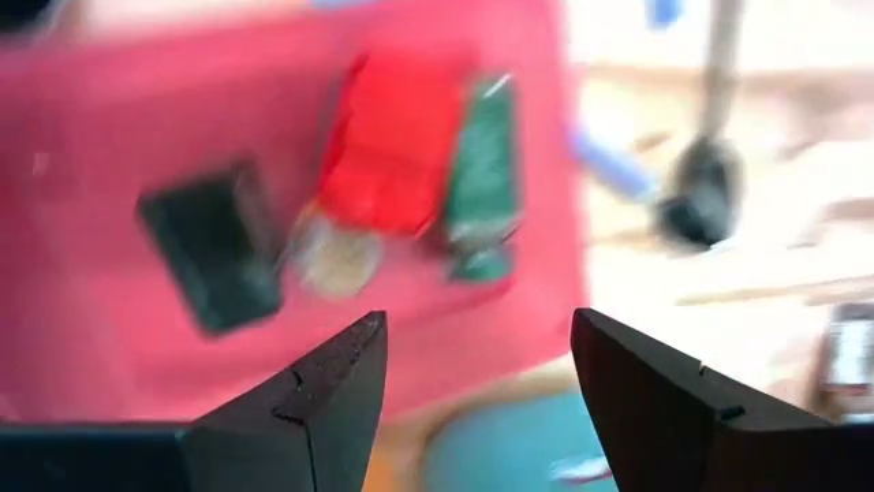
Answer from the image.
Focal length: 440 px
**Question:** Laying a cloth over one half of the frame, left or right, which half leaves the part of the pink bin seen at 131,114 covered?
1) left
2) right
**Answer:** 1

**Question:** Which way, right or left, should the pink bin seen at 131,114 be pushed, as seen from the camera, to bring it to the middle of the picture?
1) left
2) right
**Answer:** 2

